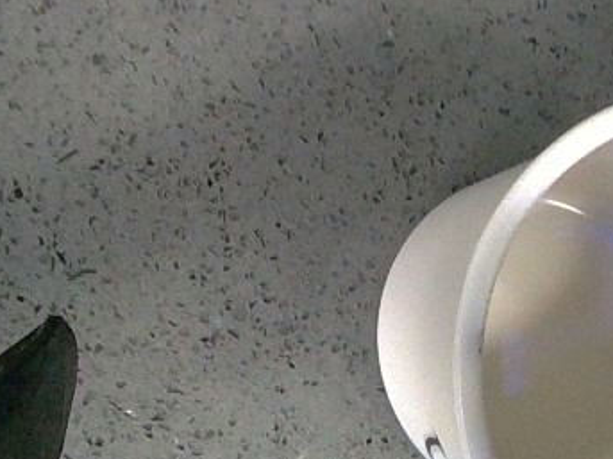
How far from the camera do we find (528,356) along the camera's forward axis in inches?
7.59

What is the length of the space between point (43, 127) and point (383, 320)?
0.098 metres

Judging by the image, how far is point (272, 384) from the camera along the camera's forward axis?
184 millimetres

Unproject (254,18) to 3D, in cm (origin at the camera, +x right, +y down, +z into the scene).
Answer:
(-1.4, -5.7, 18.9)

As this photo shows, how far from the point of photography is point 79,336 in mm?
178

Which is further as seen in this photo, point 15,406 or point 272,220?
point 272,220

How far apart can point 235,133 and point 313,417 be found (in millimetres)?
76

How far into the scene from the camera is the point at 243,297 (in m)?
0.183

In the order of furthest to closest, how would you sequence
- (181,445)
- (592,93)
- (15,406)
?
1. (592,93)
2. (181,445)
3. (15,406)

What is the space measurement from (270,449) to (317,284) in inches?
1.69

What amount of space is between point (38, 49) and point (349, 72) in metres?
0.082

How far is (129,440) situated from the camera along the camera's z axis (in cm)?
17.7

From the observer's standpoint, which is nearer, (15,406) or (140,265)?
(15,406)

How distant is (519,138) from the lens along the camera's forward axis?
196 mm

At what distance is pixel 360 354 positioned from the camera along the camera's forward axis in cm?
18.6

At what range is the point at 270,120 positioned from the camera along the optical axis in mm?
187

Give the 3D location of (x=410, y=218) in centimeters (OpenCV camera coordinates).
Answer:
(2.8, -0.3, 19.0)

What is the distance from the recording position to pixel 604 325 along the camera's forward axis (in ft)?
0.638

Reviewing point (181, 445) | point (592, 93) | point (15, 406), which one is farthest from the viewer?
point (592, 93)

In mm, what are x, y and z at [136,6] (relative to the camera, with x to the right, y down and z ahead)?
(-45, -59, 186)

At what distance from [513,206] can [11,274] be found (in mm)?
126

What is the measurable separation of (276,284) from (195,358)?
0.027 m
